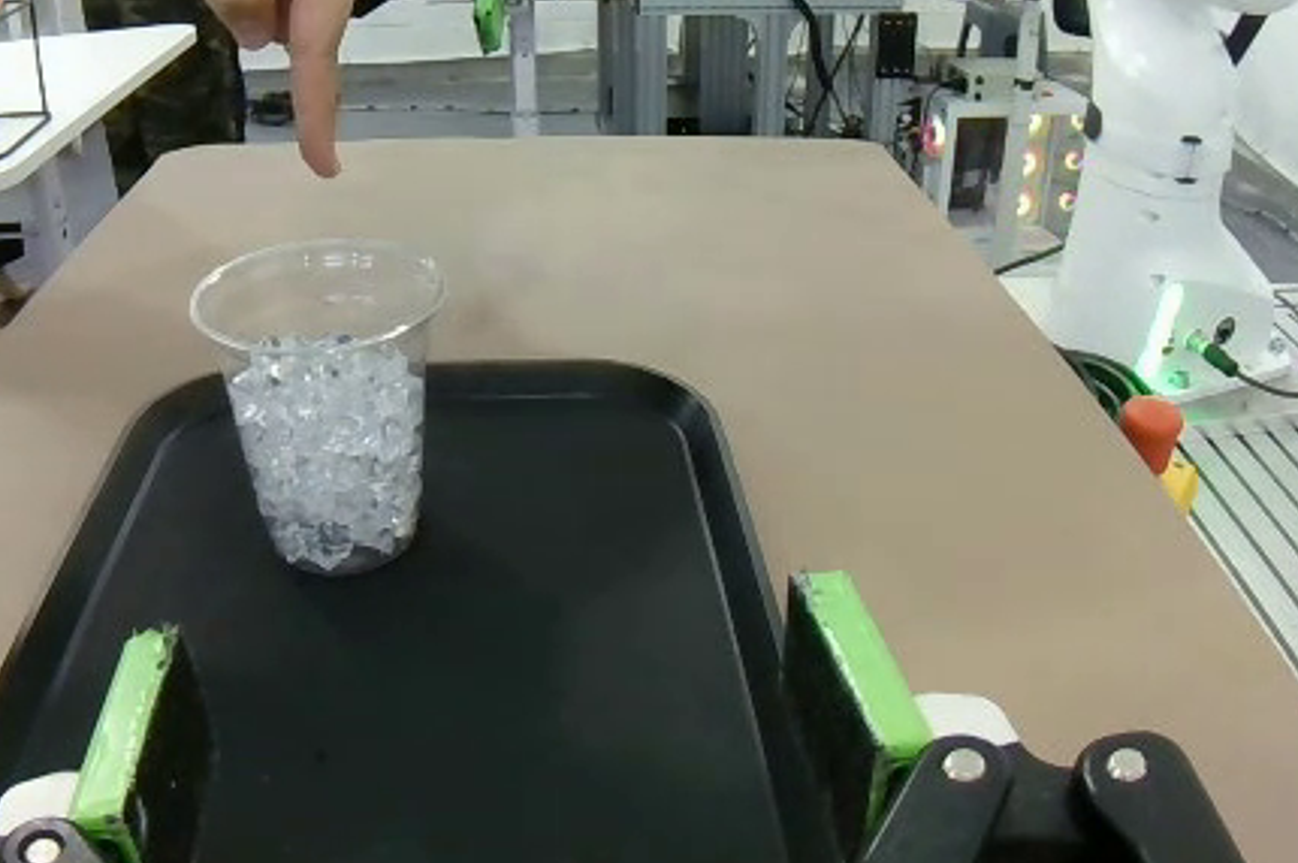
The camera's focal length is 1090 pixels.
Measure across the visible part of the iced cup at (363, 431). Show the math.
Physical size ≈ 12.4 cm
Edges: (300, 246), (404, 549)
Apparent size = √((404 - 300)² + (549 - 246)²) = 320 px
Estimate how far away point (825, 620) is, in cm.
12.0
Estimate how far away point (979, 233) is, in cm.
257.6
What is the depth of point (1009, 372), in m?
0.531
